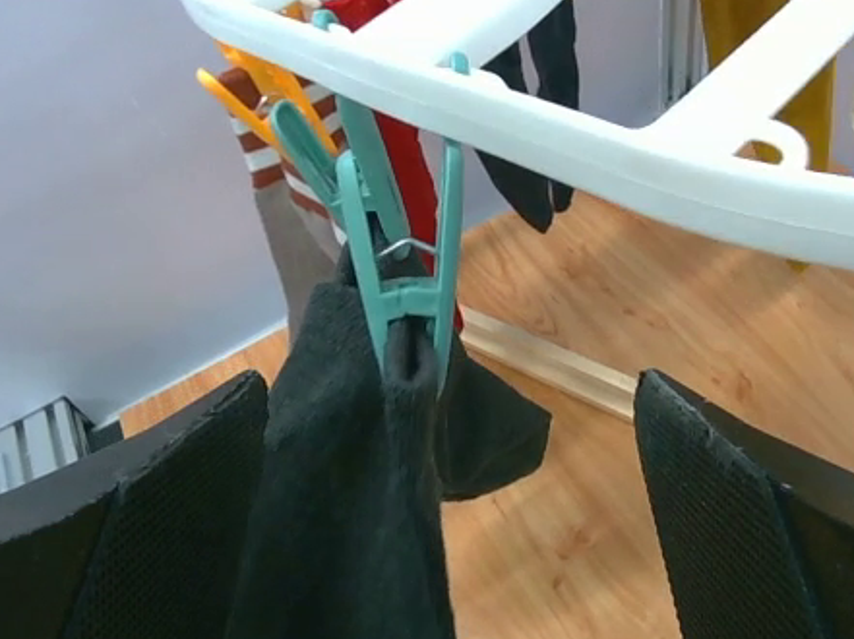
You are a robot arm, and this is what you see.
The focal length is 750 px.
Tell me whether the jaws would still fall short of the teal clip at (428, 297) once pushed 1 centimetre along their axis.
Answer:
Yes
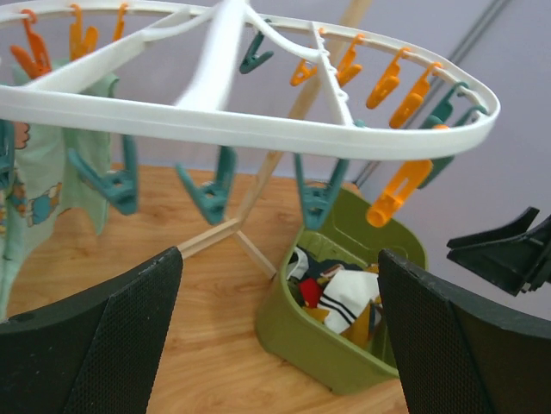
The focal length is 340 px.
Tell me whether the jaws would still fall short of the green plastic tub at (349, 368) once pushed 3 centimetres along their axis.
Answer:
Yes
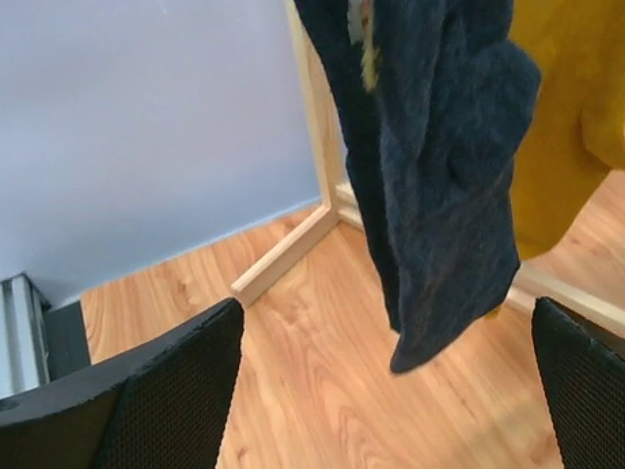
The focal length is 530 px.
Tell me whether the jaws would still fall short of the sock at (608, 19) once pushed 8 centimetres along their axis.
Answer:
Yes
